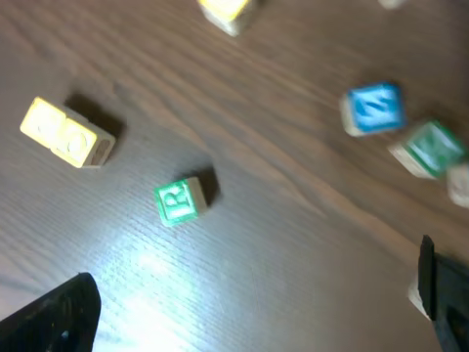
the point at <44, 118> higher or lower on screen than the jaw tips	Higher.
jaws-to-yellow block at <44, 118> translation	16.1 cm to the left, 0.9 cm up, 16.9 cm forward.
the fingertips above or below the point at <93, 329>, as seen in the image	Above.
